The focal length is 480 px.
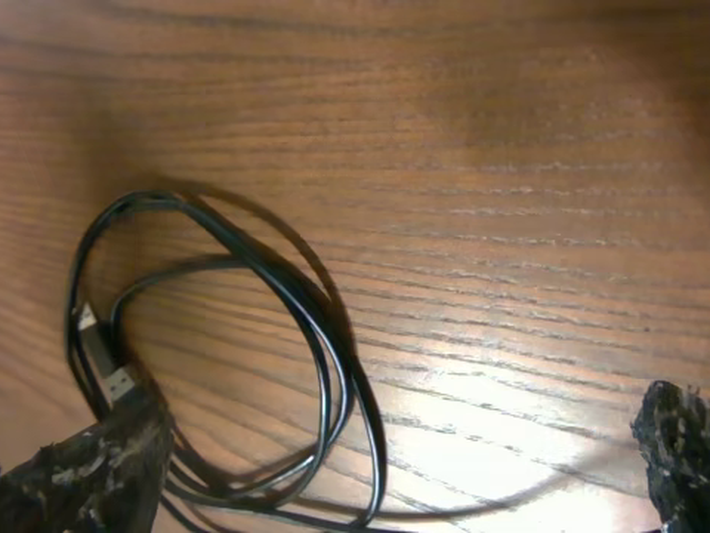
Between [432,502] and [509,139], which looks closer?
[509,139]

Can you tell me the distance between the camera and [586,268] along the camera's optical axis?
15.0cm

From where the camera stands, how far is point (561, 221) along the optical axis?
15.1 centimetres

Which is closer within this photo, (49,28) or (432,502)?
(432,502)

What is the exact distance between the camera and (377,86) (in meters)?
0.173

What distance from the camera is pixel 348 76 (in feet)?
0.583

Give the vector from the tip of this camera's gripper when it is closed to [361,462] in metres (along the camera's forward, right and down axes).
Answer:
(0.113, -0.004, 0.050)

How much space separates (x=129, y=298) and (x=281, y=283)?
104mm

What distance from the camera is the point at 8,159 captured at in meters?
0.288

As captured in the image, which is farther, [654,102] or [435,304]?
[435,304]

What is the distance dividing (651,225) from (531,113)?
0.051 metres

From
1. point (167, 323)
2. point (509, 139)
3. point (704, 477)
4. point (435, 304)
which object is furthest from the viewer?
point (167, 323)

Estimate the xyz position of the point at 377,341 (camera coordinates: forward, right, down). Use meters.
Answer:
(0.192, 0.010, 0.030)

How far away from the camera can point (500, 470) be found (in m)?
0.177

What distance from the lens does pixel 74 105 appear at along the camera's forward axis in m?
0.252

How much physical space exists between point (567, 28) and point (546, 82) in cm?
1.6

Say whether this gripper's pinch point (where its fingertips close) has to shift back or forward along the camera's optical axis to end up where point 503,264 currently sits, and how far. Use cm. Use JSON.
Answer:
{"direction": "forward", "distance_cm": 6.8}

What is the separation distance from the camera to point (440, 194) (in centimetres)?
16.9

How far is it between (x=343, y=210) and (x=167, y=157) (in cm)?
9.5

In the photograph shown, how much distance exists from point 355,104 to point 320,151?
0.023m

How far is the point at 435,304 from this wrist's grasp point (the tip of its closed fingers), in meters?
0.088

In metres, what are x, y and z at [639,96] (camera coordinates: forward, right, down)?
(0.134, 0.084, -0.050)

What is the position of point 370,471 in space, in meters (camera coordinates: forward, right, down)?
(0.206, 0.007, 0.088)

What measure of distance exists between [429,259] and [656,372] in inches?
3.26

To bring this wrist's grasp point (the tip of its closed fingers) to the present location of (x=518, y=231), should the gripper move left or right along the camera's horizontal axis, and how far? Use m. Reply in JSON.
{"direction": "right", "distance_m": 0.048}

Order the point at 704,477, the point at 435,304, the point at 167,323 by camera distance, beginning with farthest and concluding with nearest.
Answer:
the point at 167,323 > the point at 435,304 > the point at 704,477

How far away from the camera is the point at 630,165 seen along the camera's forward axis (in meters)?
0.138
